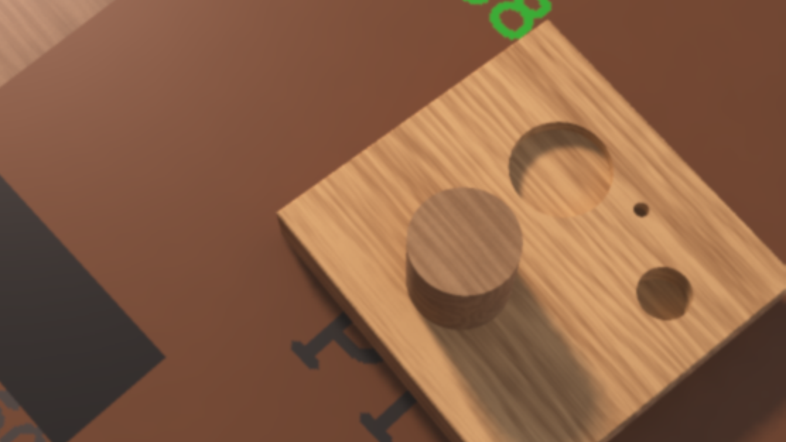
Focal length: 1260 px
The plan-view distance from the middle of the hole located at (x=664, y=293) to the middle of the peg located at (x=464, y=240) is 60mm.
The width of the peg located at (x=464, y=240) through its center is 31mm.
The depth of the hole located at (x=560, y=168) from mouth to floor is 6mm.
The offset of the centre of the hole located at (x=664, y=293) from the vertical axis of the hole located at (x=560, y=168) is 49mm.
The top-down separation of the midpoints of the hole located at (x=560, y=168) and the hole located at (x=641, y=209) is 27mm.
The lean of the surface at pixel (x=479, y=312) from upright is 0 deg.
